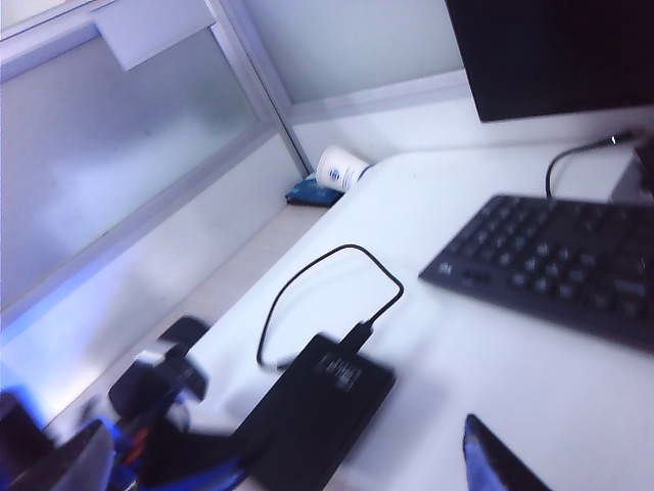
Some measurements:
**Okay, the point at (x=319, y=31) versus the point at (x=562, y=49): which one's closer to the camera?**
Out of the point at (x=319, y=31) and the point at (x=562, y=49), closest to the camera is the point at (x=562, y=49).

**Depth estimate for the point at (x=483, y=267), please.**
The point at (x=483, y=267) has a depth from the camera of 41.5 cm.

**Quick one: depth of the point at (x=46, y=236)?**
The camera sees the point at (x=46, y=236) at a depth of 65.7 cm.

**what is distance of the point at (x=118, y=56) to the camera**
Seen from the camera, the point at (x=118, y=56) lies at a depth of 67.6 cm.

**How much distance separates the camera from the point at (x=552, y=205)?**
The point at (x=552, y=205) appears at a camera distance of 44.1 cm.

**how far is the point at (x=552, y=205) from the point at (x=118, y=56) in real life**
The 3D distance between the point at (x=118, y=56) and the point at (x=552, y=205) comes to 61.5 cm.

